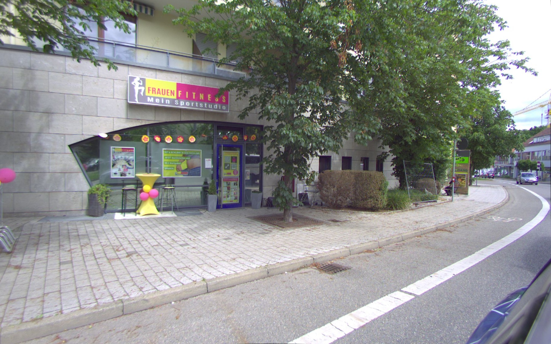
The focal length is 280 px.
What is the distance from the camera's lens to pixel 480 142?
29357 millimetres

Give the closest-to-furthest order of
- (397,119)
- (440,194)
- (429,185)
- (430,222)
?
(430,222), (397,119), (429,185), (440,194)

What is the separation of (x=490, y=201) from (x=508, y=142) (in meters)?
18.8

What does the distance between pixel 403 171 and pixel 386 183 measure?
2565mm

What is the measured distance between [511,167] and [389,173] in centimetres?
8247

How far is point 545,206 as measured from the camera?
506 inches

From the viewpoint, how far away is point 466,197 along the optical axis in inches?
642

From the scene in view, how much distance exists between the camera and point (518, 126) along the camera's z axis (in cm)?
2727

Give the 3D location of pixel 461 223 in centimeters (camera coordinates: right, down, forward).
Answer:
(589, 164, 883)

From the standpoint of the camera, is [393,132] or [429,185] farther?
[429,185]

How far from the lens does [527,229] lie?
24.9 feet

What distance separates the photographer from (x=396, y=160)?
13.1 metres

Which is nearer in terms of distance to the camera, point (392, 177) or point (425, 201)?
point (425, 201)

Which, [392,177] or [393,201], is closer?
[393,201]

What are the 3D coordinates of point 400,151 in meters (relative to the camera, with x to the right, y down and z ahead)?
(5.46, -0.69, 12.11)

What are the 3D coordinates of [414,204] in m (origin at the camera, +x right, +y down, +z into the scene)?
(5.91, 1.44, 11.82)

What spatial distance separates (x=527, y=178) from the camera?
117 ft

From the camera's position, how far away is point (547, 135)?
59456 mm

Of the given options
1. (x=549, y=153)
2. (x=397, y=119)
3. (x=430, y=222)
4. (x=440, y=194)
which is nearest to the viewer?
(x=430, y=222)

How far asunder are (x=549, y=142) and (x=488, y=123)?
140 ft

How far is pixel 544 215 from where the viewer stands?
1027 cm

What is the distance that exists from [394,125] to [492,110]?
22771 millimetres

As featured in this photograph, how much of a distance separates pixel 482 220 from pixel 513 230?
168 cm
